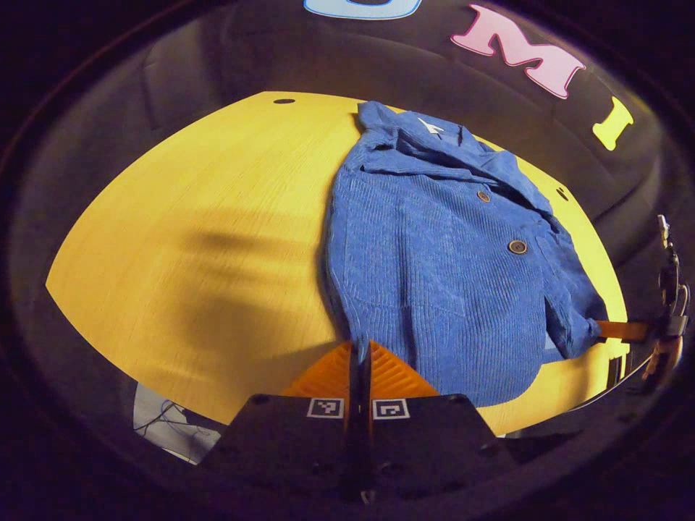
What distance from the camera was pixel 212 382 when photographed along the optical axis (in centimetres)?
11.9

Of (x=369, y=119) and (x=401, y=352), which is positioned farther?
(x=369, y=119)

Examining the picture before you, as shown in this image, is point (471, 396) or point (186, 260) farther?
point (186, 260)

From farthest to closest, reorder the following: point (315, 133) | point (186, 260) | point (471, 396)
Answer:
point (315, 133), point (186, 260), point (471, 396)

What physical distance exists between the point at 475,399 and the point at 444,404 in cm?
10.0

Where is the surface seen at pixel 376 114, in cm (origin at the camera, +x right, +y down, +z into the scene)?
(4.6, -29.4, 33.2)

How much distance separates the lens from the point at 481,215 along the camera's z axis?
222 mm

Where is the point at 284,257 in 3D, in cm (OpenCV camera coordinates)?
(-5.0, -0.3, 18.1)

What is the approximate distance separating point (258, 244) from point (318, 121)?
31.4 centimetres

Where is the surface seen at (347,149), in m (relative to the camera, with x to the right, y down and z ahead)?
(-0.002, -0.176, 0.289)

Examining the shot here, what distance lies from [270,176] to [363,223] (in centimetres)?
13.1

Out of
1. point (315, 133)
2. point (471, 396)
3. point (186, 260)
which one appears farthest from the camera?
point (315, 133)

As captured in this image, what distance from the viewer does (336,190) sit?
0.217 meters

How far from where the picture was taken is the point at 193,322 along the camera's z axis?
140 mm

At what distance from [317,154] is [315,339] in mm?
254

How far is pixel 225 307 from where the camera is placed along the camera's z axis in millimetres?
151

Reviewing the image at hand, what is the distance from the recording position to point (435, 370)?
0.429ft

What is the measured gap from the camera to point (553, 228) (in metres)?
0.273

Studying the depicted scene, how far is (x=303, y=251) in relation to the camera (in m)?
0.187

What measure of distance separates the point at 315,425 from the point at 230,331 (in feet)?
0.364

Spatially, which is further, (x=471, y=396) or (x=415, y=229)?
(x=415, y=229)

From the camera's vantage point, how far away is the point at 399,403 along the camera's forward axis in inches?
2.74

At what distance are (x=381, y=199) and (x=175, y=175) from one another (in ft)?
0.915
